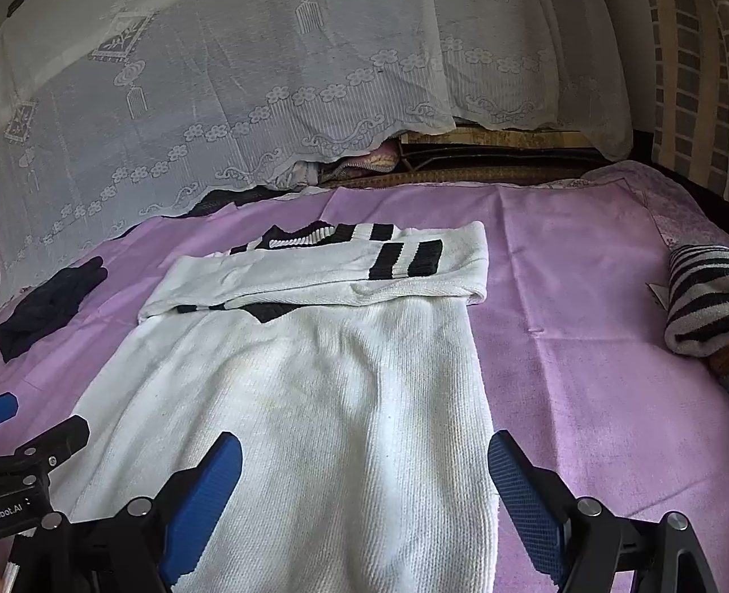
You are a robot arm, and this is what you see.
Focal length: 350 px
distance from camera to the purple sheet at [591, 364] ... 191 mm
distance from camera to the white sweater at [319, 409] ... 193 mm
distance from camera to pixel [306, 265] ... 348 mm
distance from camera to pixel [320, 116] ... 637 mm
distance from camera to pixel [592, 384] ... 175 mm
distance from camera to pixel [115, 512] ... 127 mm
